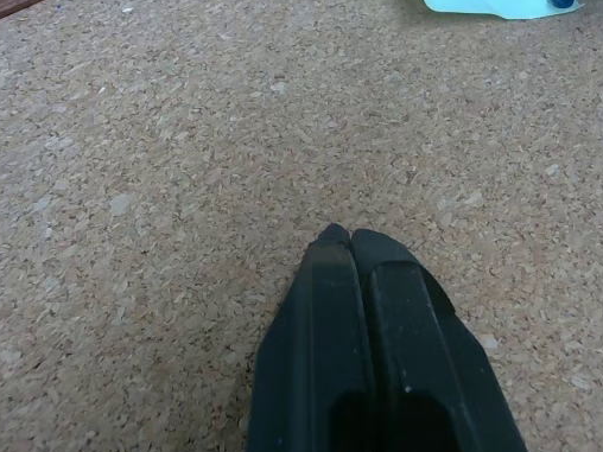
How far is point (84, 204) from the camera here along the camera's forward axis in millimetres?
109

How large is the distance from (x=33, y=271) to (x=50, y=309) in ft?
0.033

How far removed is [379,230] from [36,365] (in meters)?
0.076

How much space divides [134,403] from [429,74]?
115 mm

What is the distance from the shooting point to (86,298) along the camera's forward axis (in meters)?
0.098

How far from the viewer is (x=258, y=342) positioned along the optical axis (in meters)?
0.095

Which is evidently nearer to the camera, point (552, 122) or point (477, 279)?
point (477, 279)

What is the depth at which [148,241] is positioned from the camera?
0.105m

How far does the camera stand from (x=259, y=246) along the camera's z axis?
0.106m

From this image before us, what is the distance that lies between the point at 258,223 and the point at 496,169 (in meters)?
0.064

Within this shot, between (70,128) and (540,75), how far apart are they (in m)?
0.136

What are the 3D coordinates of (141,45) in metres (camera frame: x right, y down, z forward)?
(-0.047, -0.054, 0.137)

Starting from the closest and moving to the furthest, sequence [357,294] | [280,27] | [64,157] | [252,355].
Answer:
1. [357,294]
2. [252,355]
3. [64,157]
4. [280,27]

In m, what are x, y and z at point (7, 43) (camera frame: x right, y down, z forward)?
(-0.086, -0.053, 0.135)

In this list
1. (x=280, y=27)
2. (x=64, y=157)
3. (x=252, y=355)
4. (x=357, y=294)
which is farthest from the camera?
(x=280, y=27)

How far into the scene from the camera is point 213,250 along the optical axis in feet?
0.344

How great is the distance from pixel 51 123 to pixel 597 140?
148mm

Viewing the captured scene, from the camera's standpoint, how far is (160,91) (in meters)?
0.128

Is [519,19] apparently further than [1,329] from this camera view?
Yes

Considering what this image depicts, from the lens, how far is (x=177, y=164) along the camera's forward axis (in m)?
0.116

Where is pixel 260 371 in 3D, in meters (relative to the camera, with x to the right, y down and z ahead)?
(-0.006, 0.020, 0.066)

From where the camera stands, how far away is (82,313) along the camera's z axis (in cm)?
9.6
